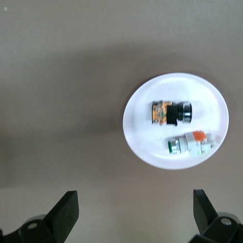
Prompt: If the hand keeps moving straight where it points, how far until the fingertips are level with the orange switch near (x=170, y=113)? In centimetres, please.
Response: 17.0

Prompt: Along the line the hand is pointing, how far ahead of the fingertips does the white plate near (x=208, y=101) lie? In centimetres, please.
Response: 18.8

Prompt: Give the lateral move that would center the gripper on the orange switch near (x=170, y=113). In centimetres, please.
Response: right 4.9

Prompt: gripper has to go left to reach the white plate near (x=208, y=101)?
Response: No

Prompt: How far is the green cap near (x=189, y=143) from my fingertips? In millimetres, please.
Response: 196

